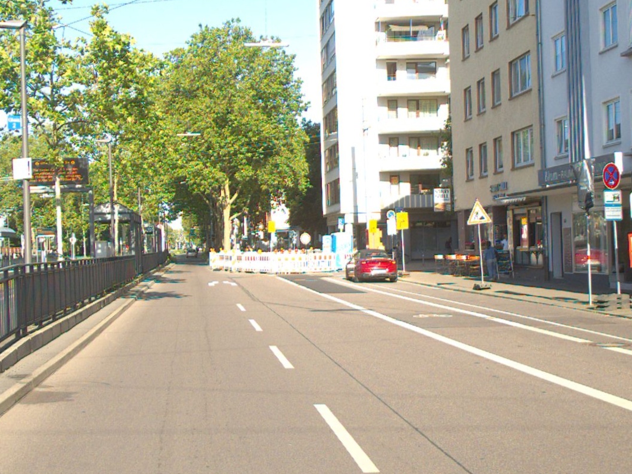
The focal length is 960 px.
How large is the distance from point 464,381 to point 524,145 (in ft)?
91.6

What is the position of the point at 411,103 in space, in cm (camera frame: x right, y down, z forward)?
(742, -990, 7494)

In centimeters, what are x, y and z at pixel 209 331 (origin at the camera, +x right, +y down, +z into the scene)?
(-205, 174, 1844)

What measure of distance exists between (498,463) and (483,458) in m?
0.13

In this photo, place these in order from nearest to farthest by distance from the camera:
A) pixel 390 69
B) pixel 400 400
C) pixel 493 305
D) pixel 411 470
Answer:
pixel 411 470 < pixel 400 400 < pixel 493 305 < pixel 390 69

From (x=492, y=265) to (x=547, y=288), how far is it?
6.17m

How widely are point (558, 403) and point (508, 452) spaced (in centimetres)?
255

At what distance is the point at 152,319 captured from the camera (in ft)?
71.0

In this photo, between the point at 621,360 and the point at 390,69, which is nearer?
the point at 621,360

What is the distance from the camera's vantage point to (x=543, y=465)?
22.8 ft

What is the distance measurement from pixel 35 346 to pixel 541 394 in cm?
698

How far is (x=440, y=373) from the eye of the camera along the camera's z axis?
1218 centimetres

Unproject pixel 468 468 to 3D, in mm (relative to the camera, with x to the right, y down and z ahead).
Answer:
(1077, 1558, 6768)

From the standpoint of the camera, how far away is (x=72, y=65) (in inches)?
772

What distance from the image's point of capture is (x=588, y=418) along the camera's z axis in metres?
8.85

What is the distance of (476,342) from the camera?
1636 centimetres

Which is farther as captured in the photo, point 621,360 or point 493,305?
point 493,305

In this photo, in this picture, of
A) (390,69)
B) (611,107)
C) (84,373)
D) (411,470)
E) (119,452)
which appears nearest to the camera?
(411,470)

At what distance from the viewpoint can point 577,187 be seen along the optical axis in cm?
2962

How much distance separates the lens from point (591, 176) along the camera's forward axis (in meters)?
28.0

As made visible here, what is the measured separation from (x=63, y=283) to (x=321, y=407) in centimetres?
911

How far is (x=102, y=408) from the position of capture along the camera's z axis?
30.5ft

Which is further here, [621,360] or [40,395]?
[621,360]
